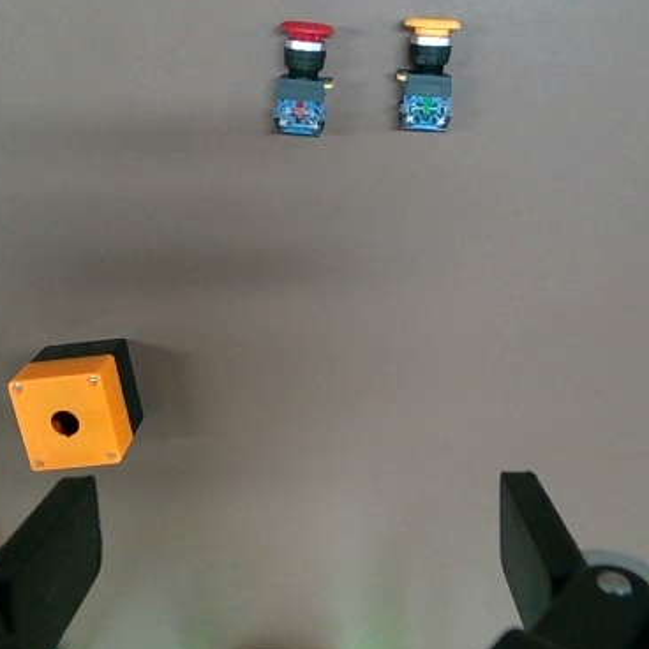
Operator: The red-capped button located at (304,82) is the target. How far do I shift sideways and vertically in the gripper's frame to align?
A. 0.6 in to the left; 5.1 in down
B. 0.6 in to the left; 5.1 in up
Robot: B.
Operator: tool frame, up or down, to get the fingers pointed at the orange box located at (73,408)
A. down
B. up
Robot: A.
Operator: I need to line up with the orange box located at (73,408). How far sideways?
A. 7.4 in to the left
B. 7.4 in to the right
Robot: A.
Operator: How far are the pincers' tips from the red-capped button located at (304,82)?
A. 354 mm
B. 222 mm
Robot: A.
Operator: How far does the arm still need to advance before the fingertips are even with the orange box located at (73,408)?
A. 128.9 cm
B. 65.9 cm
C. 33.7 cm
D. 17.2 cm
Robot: C.
